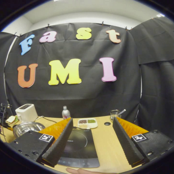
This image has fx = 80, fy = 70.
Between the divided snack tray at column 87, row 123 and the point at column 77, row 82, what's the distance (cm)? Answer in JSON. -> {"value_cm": 47.6}
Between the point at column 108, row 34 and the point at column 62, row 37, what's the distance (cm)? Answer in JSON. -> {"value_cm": 63.0}
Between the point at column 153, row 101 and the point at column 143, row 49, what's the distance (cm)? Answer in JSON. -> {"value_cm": 73.6}
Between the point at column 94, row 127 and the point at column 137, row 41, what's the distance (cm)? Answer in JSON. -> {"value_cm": 128.0}
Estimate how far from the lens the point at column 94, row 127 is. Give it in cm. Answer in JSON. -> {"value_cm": 51.0}
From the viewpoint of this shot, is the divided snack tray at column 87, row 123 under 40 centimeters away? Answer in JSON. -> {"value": false}
